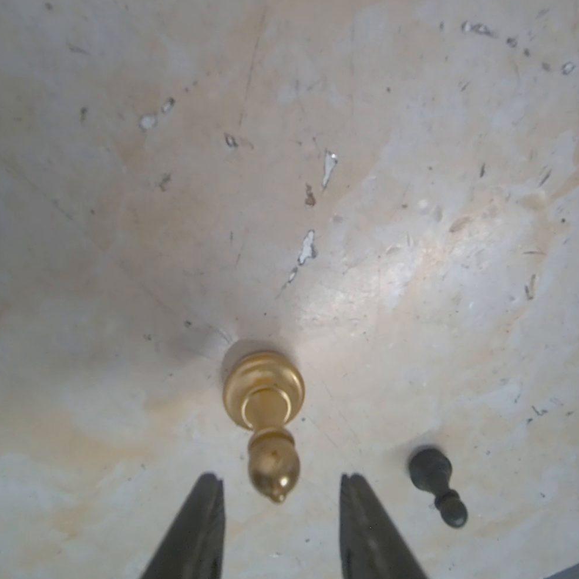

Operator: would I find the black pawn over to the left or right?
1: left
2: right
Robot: 2
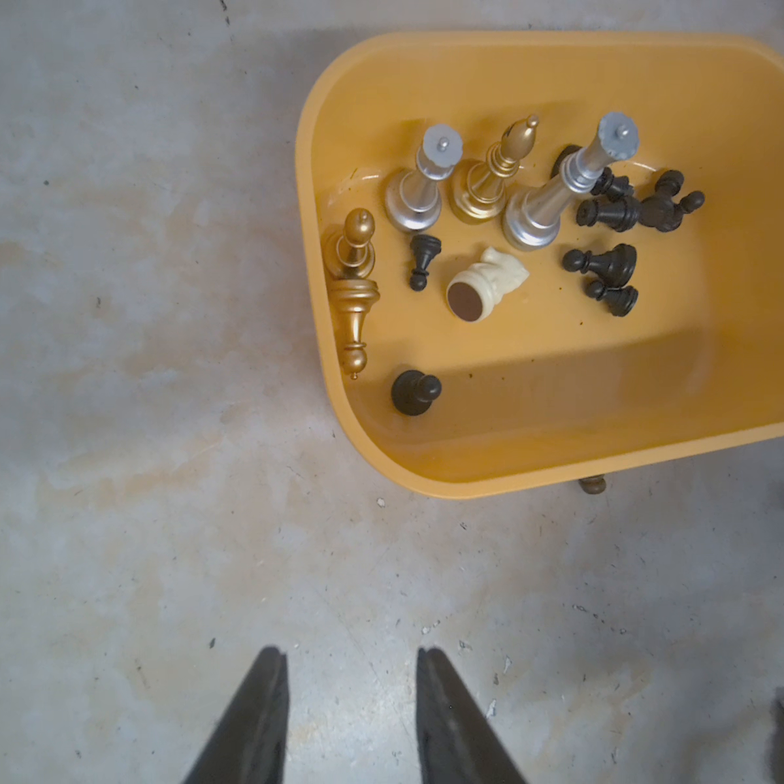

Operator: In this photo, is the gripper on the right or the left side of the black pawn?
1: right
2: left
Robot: 2
